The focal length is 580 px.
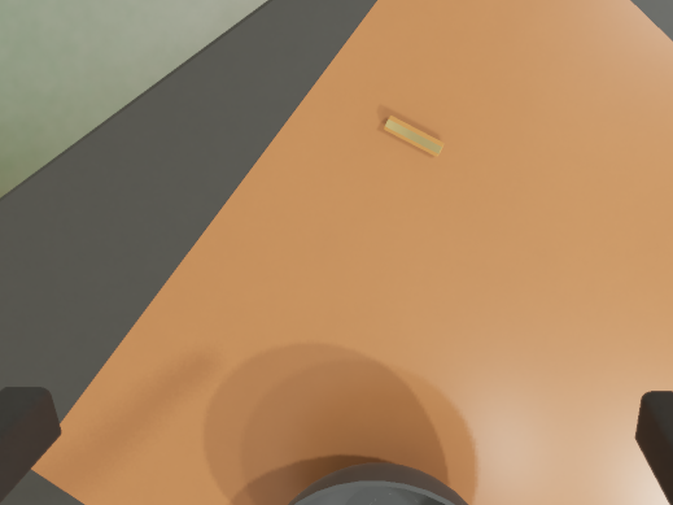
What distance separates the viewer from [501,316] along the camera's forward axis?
0.318 meters

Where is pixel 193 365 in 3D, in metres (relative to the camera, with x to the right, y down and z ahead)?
(-0.083, 0.066, 0.353)

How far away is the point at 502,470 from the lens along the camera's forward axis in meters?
0.345

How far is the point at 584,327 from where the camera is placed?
1.026 feet

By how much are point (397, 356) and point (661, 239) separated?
0.157 meters

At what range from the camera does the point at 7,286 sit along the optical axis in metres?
0.355

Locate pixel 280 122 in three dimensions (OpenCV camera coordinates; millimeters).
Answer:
(-28, -67, 306)

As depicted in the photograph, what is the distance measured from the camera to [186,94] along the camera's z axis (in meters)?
0.309

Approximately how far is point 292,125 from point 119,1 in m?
1.032

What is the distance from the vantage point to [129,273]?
34.2cm

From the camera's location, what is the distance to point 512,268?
1.014 feet

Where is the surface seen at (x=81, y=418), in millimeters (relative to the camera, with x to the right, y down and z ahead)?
(-155, 102, 374)

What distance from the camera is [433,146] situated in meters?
0.291

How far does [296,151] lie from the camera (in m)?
0.309
